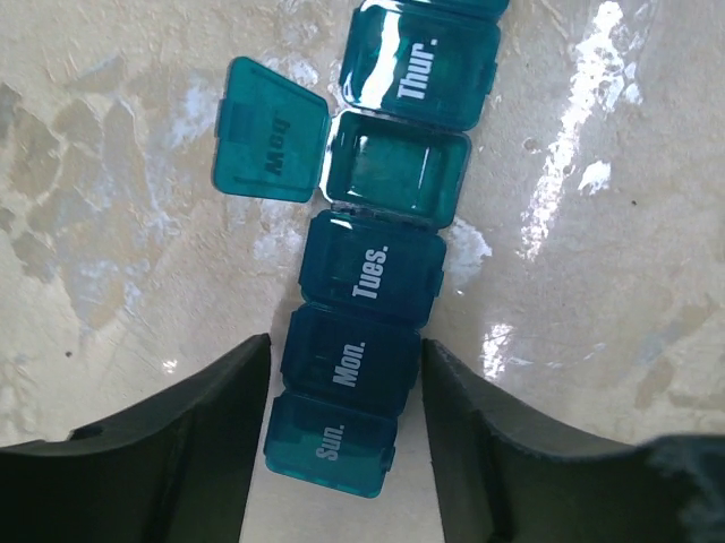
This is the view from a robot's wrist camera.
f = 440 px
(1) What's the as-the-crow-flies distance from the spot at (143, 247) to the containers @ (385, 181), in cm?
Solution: 9.3
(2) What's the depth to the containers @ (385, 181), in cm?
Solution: 12.7
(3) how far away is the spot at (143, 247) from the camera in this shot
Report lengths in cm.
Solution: 15.8
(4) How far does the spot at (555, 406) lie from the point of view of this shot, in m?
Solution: 0.152
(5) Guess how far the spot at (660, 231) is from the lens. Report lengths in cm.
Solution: 13.9
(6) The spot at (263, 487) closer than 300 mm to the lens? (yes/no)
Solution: Yes.
